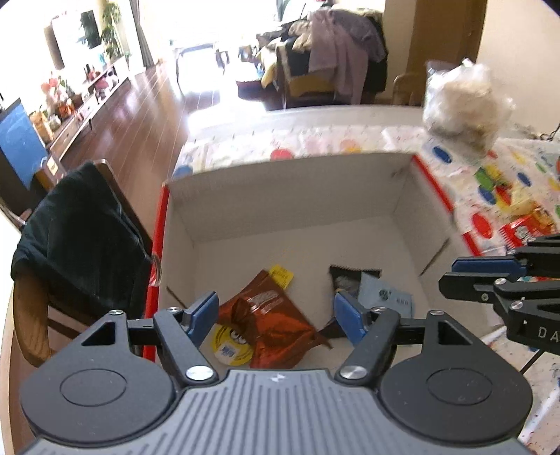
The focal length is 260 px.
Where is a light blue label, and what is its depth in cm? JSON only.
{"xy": [371, 290], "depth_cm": 24.0}
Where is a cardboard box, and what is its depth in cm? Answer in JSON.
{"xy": [290, 188], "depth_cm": 28.3}
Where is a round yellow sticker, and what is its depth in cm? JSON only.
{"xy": [230, 346], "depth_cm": 24.0}
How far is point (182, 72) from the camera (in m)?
2.84
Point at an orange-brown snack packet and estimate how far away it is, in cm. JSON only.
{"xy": [276, 332], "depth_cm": 20.1}
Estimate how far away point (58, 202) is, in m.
0.36
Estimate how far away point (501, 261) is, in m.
0.13
